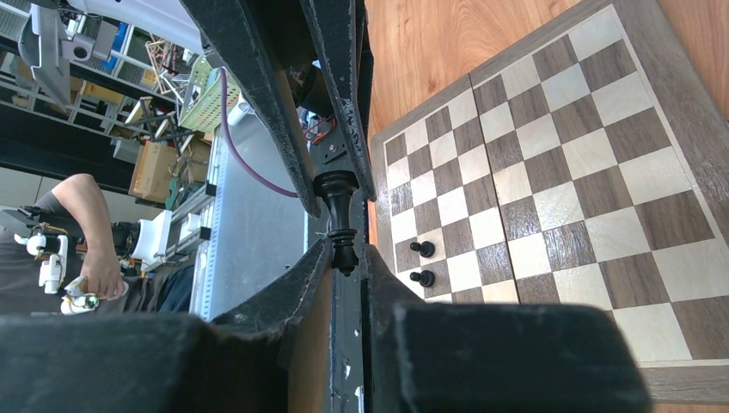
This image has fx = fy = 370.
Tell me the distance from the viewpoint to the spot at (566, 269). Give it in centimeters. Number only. 25.7
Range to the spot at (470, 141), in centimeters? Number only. 34.5
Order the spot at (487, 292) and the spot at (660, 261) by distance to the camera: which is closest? spot at (660, 261)
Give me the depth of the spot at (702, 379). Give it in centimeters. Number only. 19.5
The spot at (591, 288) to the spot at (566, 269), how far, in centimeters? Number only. 2.0
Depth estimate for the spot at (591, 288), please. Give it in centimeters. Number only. 24.3
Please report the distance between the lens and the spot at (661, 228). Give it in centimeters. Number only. 22.3
